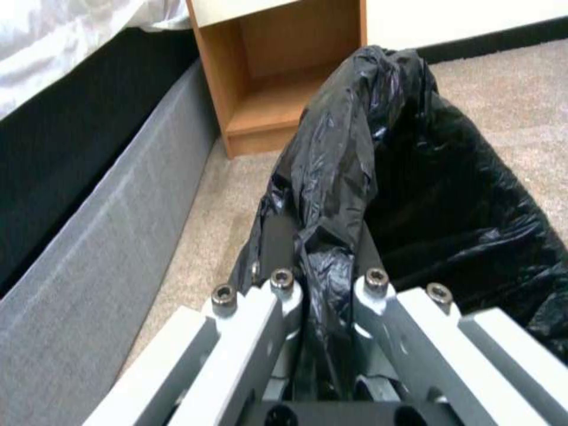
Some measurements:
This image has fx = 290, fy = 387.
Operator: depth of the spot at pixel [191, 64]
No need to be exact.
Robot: Roughly 83 centimetres from the viewpoint.
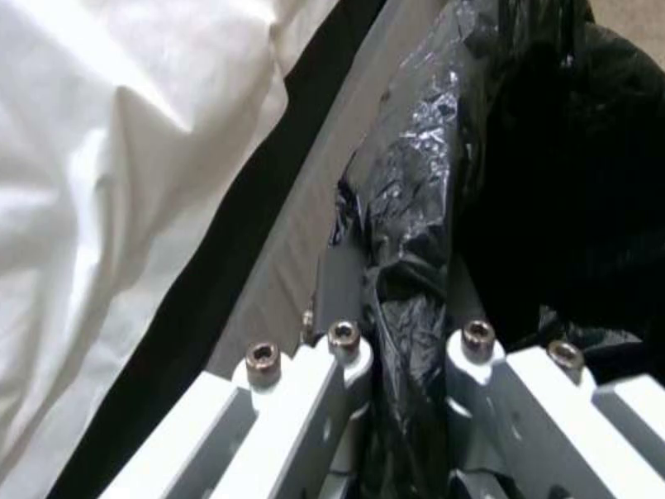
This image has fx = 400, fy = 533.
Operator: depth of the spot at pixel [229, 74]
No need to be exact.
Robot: Roughly 34 centimetres from the viewpoint.
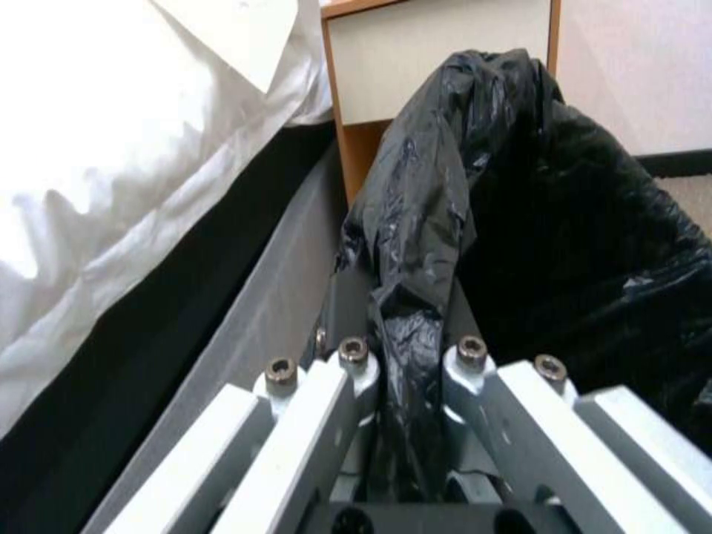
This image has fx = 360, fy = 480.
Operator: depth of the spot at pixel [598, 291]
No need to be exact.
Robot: Roughly 20 centimetres from the viewpoint.
